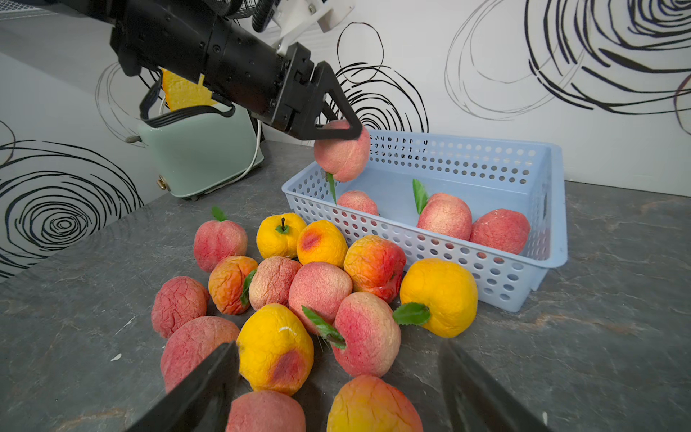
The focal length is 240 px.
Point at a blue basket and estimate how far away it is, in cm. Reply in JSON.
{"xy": [497, 173], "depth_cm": 41.2}
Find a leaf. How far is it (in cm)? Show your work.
Pixel: (329, 333)
Opposite edges: (303, 312), (346, 347)
Size in the image = √((346 − 303)² + (347 − 312)²) = 55 px
True size ≈ 4.8 cm
Distance = focal length × true size / size in the image = 240 × 4.8 / 55 = 20.9 cm
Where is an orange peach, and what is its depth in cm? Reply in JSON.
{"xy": [226, 279], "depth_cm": 28.6}
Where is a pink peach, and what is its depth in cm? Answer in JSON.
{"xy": [342, 156], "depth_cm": 27.2}
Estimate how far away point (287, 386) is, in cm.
20.3
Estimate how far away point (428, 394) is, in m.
0.22
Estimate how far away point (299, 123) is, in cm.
22.2
